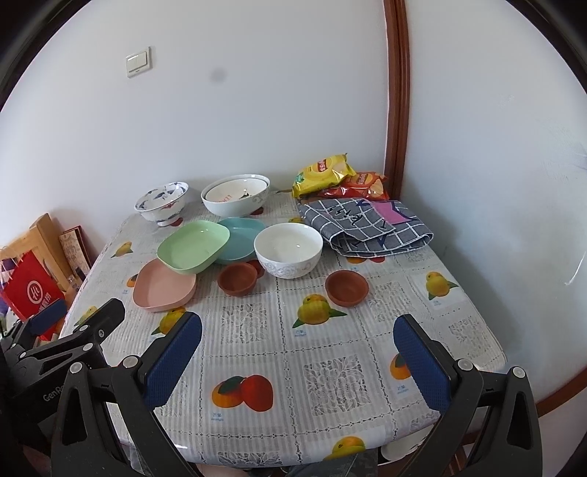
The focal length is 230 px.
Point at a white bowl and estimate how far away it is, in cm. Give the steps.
Position in the image: (288, 250)
Opposite edges: (255, 250), (321, 250)
Span in the image = 321 − 255 = 66 px
True span ≈ 11.9 cm
Depth = focal length × true span / span in the image = 230 × 11.9 / 66 = 41.5 cm
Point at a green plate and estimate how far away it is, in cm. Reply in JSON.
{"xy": [192, 247], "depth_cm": 44.1}
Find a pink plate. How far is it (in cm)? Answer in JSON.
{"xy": [160, 288], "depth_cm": 39.3}
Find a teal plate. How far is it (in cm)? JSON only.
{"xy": [239, 249], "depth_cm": 48.1}
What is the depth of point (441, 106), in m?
0.432
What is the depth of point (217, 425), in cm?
21.1
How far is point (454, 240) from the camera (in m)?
0.522
